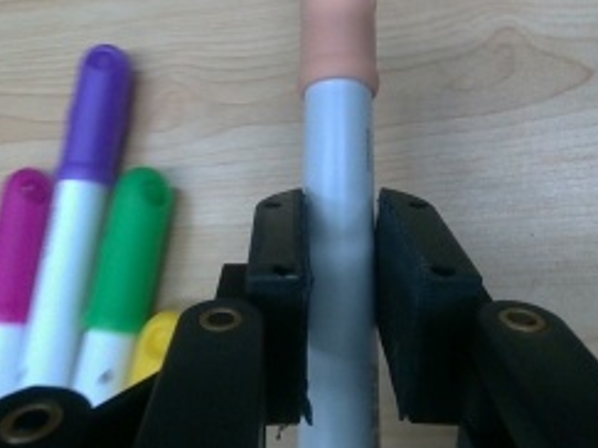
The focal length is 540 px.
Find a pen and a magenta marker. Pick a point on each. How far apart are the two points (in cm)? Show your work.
Pen: at (97, 121), depth ≈ 16.1 cm
Magenta marker: at (18, 235), depth ≈ 15.4 cm
Offset in the image plane ≈ 4.0 cm
Depth offset = 16.1 - 15.4 = 0.7 cm
Distance = √(offset in the image plane² + depth offset²) = √(4.0² + 0.7²) = 4.1 cm
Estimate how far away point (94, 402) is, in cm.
13.4
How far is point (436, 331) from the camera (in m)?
0.077
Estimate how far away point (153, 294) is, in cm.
14.8
